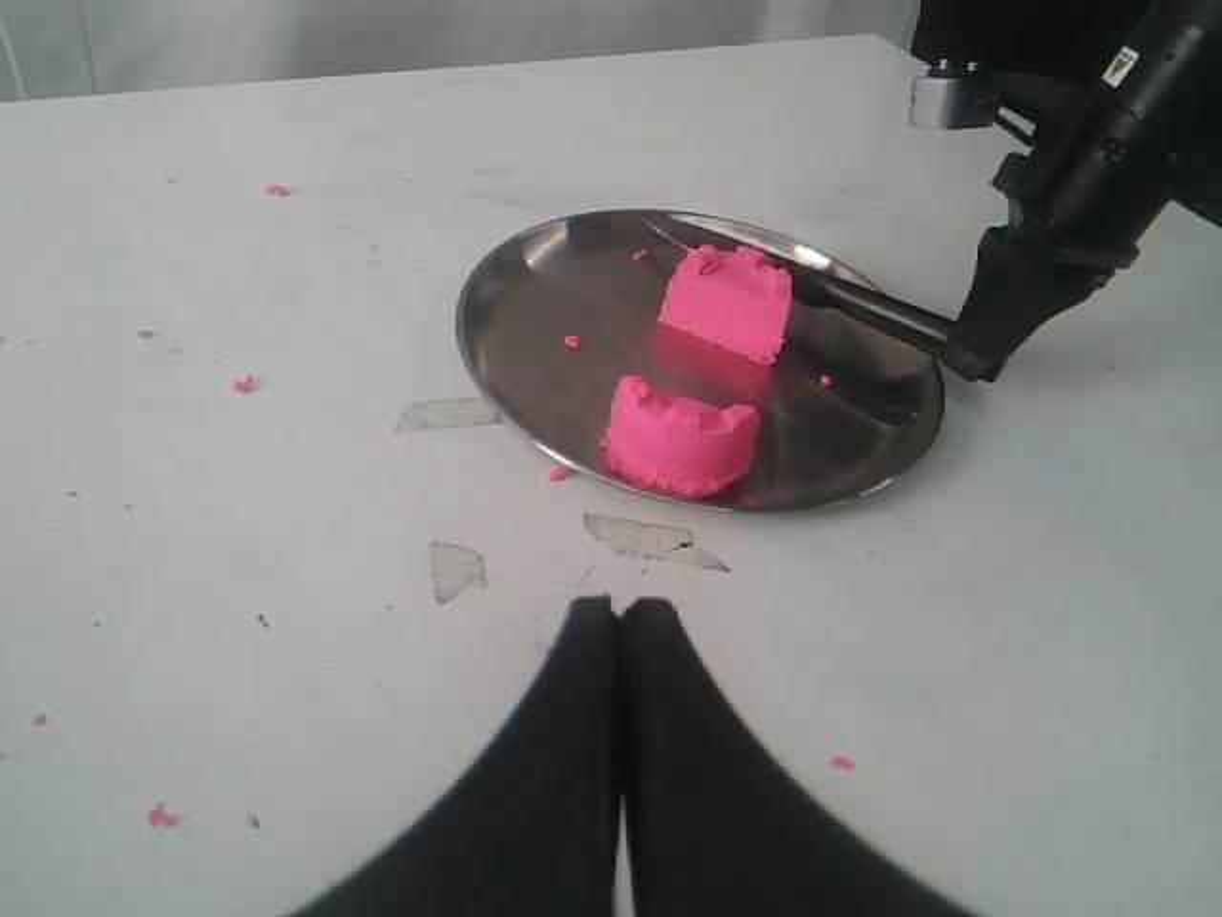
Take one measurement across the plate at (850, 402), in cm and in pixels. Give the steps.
True size ≈ 25.5 cm
Edges: (456, 312), (941, 409)
Size in pixels = √((941 − 456)² + (409 − 312)²) = 495 px
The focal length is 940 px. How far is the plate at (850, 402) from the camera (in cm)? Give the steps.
Depth = focal length × true size / size in pixels = 940 × 25.5 / 495 = 48.4 cm
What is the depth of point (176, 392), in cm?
42.8
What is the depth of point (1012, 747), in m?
0.352
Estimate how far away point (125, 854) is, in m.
0.280
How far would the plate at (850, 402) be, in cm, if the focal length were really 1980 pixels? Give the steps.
Depth = focal length × true size / size in pixels = 1980 × 25.5 / 495 = 102.0 cm
